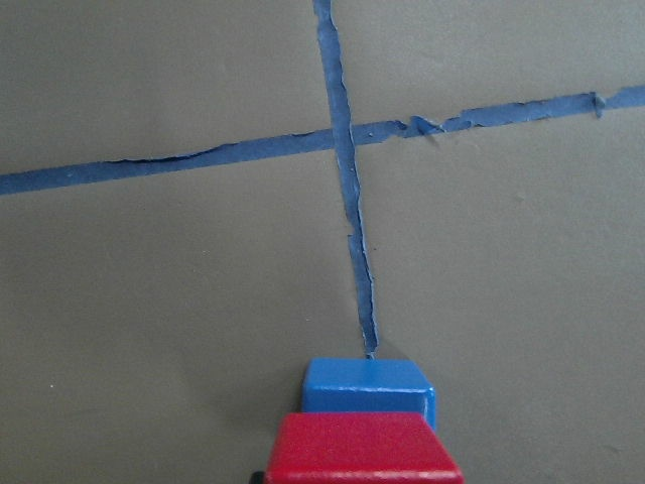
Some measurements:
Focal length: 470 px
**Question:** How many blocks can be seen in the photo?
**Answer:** There are two blocks in the photo.

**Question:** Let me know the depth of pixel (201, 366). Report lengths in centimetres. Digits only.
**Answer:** 22.4

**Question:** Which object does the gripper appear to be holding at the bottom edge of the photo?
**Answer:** A red block

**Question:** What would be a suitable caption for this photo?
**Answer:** A red block and a blue block near crossed blue tape on a brownish surface.

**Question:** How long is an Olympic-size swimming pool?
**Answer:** An Olympic-size swimming pool is 50 metres long.

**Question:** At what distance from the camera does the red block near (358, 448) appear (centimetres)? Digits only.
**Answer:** 13.8

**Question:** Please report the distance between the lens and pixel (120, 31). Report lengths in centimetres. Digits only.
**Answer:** 23.1

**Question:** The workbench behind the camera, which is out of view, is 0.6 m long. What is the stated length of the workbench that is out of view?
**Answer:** The workbench is 0.6 m long.

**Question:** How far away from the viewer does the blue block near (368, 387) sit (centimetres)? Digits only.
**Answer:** 17.8

